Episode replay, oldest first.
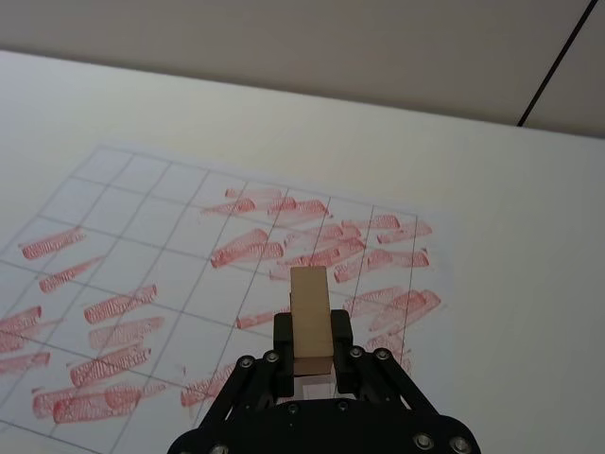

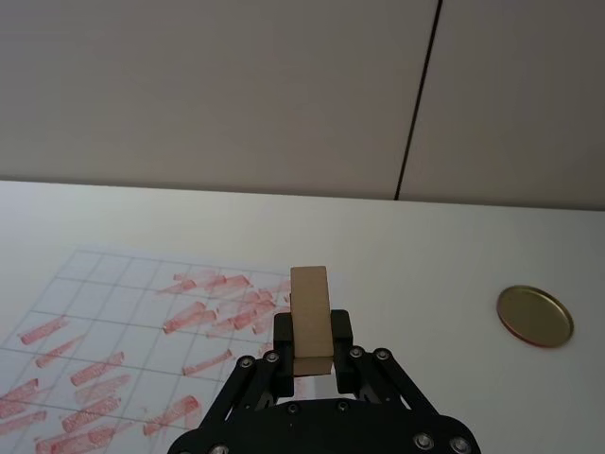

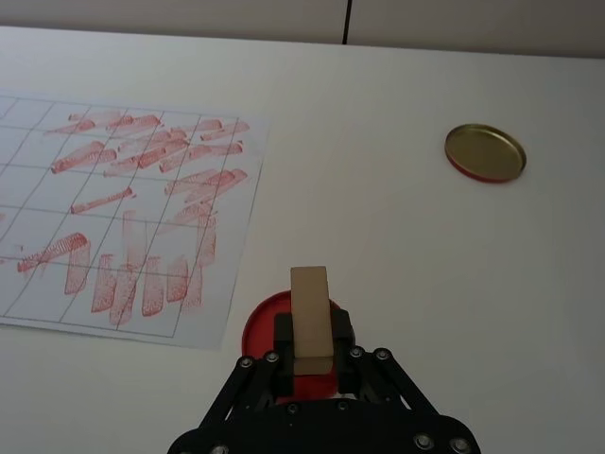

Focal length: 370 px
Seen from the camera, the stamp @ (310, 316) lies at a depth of 7 inches.
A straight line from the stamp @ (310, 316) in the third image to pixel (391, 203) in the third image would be 6 inches long.
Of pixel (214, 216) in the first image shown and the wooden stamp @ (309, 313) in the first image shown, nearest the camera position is the wooden stamp @ (309, 313) in the first image shown.
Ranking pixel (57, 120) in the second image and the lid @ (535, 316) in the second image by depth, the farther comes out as pixel (57, 120) in the second image.
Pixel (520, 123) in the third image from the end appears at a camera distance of 14 inches.
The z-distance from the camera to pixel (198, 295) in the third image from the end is 9 inches.
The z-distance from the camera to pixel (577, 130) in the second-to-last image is 15 inches.
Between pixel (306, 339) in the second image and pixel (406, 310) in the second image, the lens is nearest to pixel (306, 339) in the second image.
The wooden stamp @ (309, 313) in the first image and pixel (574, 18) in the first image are 12 inches apart.
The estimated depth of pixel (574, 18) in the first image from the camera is 11 inches.
